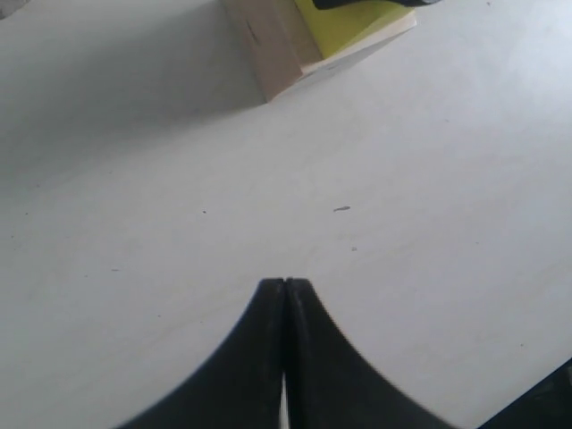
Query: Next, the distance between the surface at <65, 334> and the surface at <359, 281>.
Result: about 20.4cm
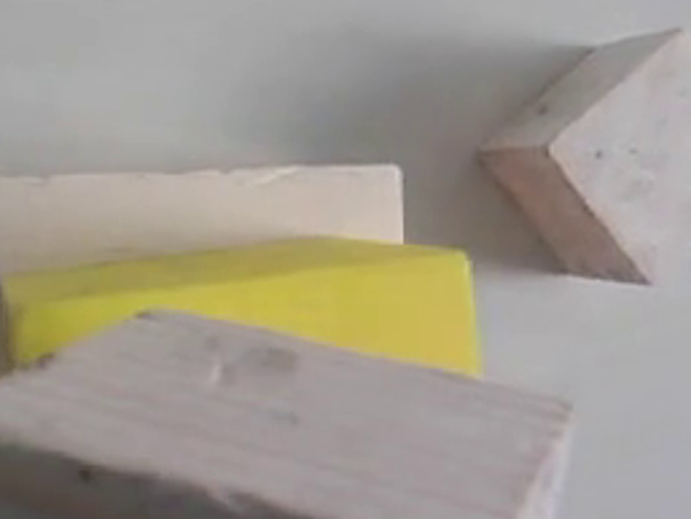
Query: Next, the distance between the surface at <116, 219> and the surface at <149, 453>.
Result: about 12.3cm
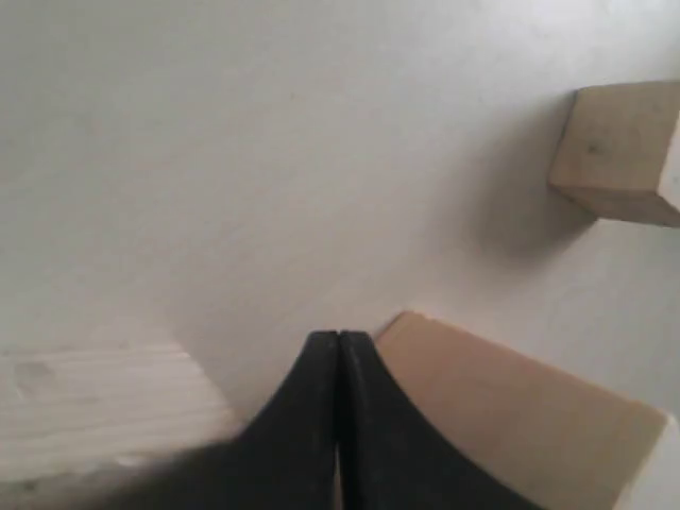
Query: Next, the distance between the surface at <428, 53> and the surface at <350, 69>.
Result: about 3.0cm
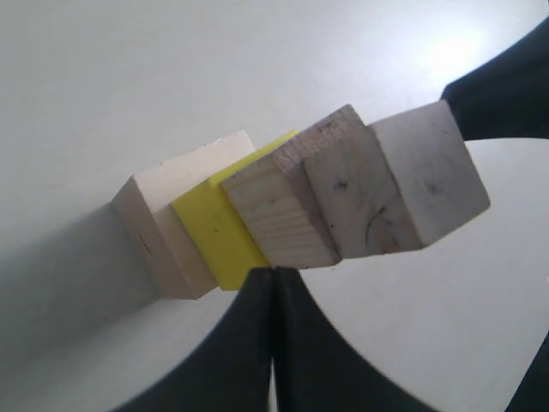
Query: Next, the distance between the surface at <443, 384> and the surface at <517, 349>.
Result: about 12.4cm
